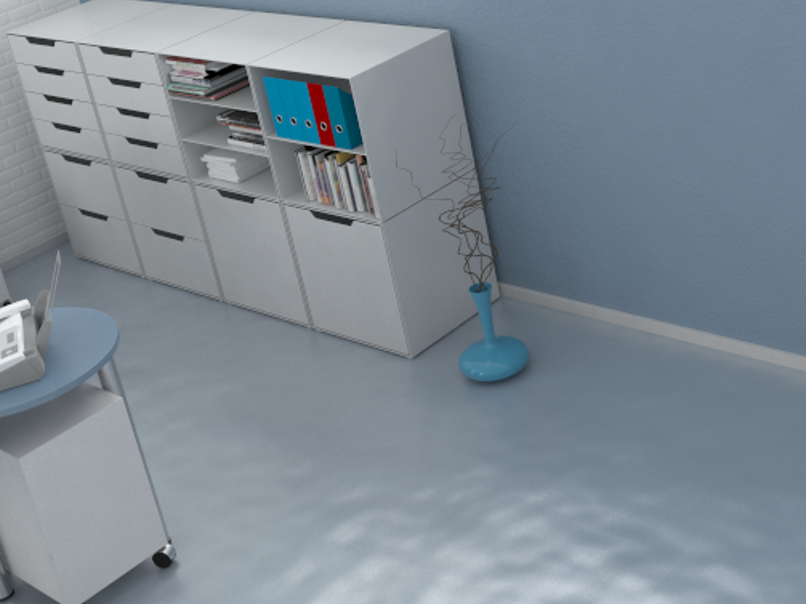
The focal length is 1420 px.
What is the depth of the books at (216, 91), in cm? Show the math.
Edge pixels: (171, 93), (249, 84)
True size ≈ 32.1 cm
Size in the image = √((249 - 171)² + (93 - 84)²) = 79 px
Distance = focal length × true size / size in the image = 1420 × 32.1 / 79 = 577.0 cm
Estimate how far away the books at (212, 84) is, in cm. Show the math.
Edge pixels: (167, 81), (248, 82)
True size ≈ 32.9 cm
Size in the image = √((248 - 167)² + (82 - 81)²) = 81 px
Distance = focal length × true size / size in the image = 1420 × 32.9 / 81 = 576.8 cm
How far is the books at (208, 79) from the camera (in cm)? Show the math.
Edge pixels: (168, 79), (246, 79)
True size ≈ 31.7 cm
Size in the image = 246 - 168 = 78 px
Distance = focal length × true size / size in the image = 1420 × 31.7 / 78 = 577.1 cm
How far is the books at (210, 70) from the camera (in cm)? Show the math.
Edge pixels: (168, 67), (243, 69)
True size ≈ 30.3 cm
Size in the image = √((243 - 168)² + (69 - 67)²) = 75 px
Distance = focal length × true size / size in the image = 1420 × 30.3 / 75 = 573.7 cm
